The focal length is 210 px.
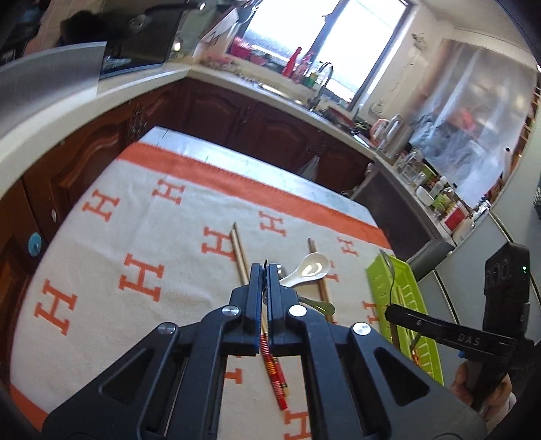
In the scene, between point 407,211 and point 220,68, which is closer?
point 407,211

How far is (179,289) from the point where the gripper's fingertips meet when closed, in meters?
0.12

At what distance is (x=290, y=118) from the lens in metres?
0.90

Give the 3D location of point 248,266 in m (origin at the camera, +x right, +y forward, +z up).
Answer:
(-0.021, 0.250, -0.067)

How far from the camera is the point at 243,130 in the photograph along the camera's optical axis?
0.91 metres

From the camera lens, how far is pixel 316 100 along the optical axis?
3.998 feet

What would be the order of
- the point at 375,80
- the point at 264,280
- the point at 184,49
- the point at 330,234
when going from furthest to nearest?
the point at 375,80 > the point at 184,49 > the point at 330,234 > the point at 264,280

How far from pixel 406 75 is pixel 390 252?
5.069 feet

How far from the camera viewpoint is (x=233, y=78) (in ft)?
2.81

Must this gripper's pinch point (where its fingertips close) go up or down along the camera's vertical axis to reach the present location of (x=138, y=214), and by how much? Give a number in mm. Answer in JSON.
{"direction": "up", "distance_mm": 31}

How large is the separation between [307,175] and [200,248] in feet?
2.99

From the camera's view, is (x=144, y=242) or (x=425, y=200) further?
(x=425, y=200)

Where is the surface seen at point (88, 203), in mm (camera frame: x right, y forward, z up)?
(-228, 195, 10)

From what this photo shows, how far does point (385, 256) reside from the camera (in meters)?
0.35

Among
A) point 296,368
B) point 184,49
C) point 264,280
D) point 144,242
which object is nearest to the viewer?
point 264,280

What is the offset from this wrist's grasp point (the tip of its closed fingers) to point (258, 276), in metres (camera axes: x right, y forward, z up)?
(-0.003, -0.022, 0.000)

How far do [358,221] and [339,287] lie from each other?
0.26 m

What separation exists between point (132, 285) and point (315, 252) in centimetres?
24.6

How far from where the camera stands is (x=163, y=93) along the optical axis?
0.59m

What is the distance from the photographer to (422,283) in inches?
24.52

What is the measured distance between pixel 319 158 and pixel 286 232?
0.81m

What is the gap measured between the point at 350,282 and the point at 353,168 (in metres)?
0.94

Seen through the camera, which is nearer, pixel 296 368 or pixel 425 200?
pixel 296 368

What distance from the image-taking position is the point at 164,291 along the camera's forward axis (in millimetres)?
180

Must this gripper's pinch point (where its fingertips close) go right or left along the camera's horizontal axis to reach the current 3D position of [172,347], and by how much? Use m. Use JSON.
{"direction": "left", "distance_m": 0.033}

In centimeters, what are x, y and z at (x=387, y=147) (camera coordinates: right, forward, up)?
(75.9, 109.0, 40.3)

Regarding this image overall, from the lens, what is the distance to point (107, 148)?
0.36 metres
